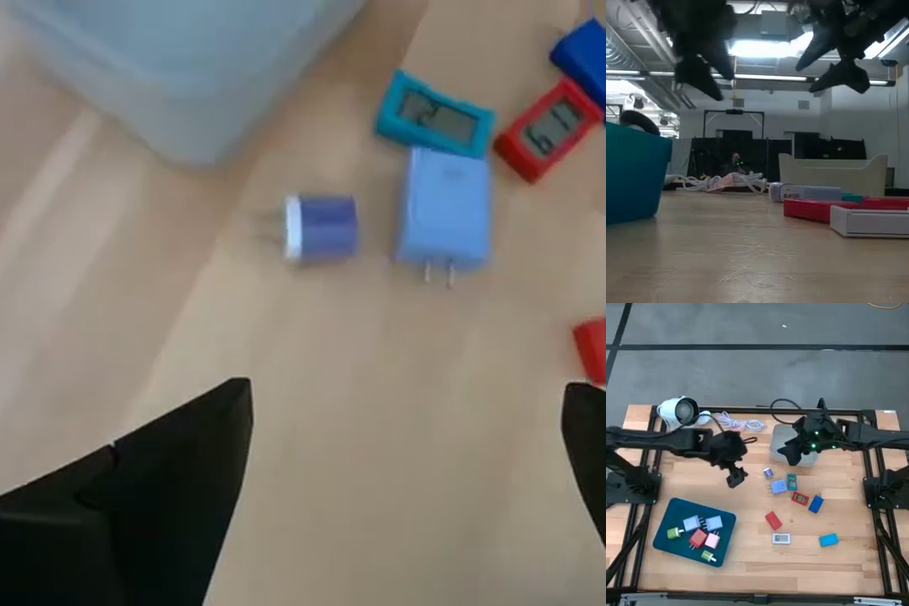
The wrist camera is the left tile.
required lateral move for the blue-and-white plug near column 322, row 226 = left
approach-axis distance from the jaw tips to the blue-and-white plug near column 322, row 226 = 0.162 metres
